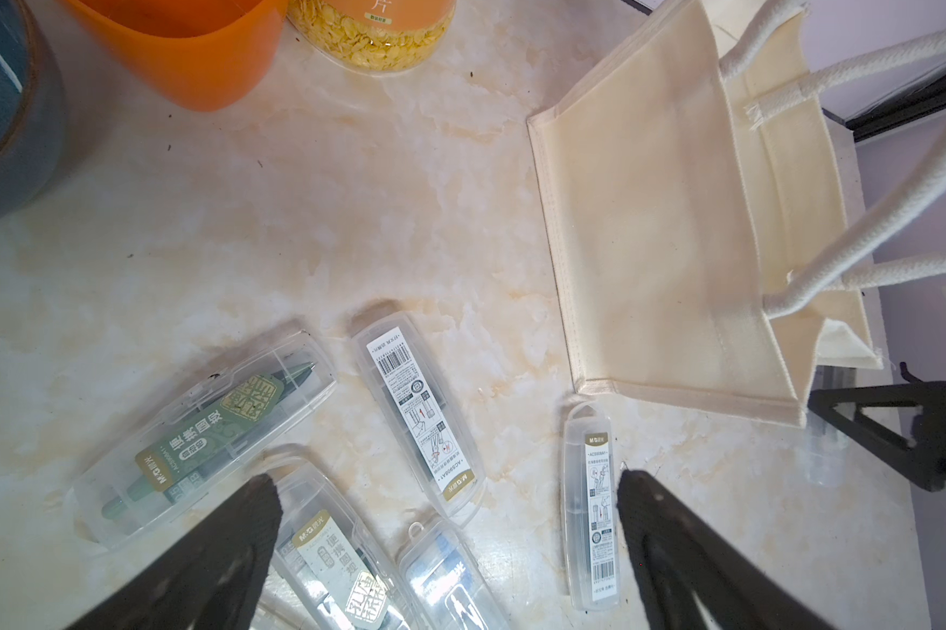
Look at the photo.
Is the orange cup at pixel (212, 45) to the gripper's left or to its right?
Left
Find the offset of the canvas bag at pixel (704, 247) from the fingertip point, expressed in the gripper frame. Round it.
0.15 metres to the right / 0.02 metres up / 0.13 metres forward
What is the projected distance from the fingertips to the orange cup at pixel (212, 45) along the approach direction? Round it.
Around 0.15 metres
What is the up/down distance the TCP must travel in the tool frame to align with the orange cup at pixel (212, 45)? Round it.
0.11 metres up
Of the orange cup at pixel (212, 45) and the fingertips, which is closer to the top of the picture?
The orange cup at pixel (212, 45)
